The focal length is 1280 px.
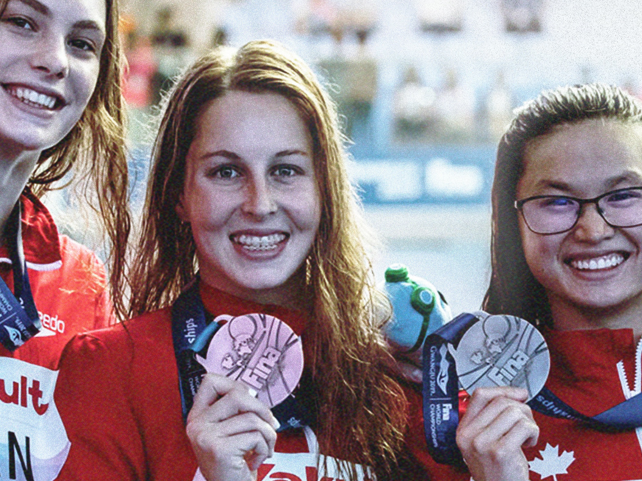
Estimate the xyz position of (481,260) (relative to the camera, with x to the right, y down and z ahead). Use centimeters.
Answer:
(51, 6, 406)

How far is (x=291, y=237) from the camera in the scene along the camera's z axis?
205 centimetres

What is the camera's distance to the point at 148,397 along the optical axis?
1.98m

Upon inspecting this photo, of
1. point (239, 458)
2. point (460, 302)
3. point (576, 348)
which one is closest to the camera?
point (239, 458)

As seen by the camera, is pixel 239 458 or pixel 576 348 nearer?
pixel 239 458

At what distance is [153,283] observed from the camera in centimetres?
224

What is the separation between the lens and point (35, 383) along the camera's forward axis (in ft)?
6.75

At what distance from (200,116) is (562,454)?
81cm

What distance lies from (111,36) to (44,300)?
0.50 meters

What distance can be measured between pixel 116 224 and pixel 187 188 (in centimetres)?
32

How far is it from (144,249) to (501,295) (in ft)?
2.07

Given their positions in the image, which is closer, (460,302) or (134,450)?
(134,450)

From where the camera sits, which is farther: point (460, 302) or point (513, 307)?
point (460, 302)

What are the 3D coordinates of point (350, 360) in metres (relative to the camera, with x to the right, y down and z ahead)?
(0.05, 0.19, 2.06)

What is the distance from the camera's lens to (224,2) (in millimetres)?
8754

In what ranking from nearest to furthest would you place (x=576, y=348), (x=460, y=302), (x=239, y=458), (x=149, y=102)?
(x=239, y=458), (x=576, y=348), (x=460, y=302), (x=149, y=102)

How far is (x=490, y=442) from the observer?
1822 millimetres

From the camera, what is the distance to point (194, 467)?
1.94 m

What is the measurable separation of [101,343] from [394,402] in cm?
48

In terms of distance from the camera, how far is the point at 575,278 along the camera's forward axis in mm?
2105

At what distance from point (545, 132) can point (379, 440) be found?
621mm

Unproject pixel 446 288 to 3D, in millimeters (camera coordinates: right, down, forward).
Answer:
(523, 199, 5303)

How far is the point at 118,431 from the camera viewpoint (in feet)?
6.40
